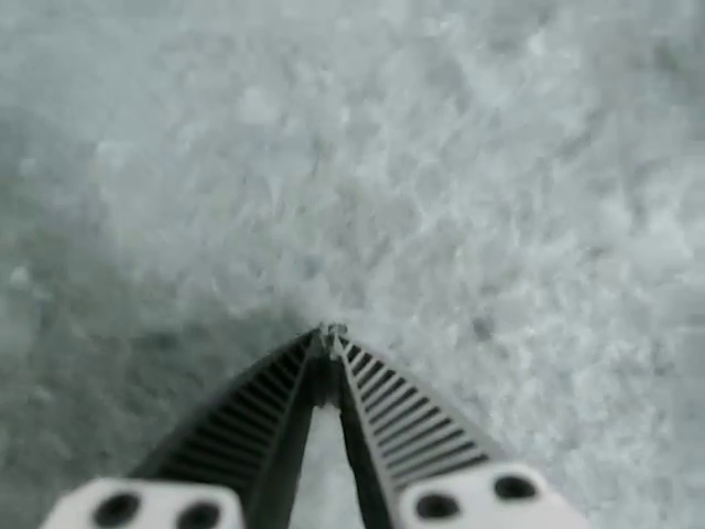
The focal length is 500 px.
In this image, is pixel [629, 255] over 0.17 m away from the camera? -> No.
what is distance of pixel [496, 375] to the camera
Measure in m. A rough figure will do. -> 0.13 m.
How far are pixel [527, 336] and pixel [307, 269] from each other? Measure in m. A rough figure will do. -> 0.06 m.
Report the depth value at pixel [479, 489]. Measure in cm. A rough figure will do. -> 7 cm.
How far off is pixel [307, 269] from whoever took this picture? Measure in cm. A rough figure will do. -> 14 cm.
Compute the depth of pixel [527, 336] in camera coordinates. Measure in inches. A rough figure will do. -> 5 in.
